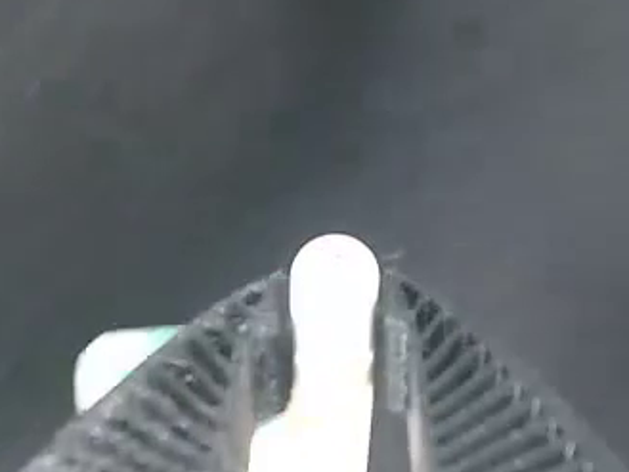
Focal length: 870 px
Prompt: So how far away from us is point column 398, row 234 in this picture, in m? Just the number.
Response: 0.259

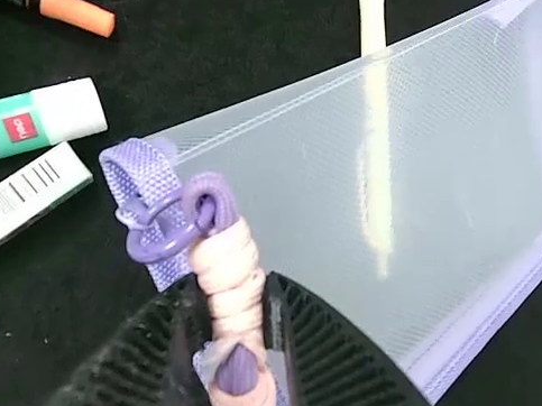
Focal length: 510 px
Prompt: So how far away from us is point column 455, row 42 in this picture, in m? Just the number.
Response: 0.252

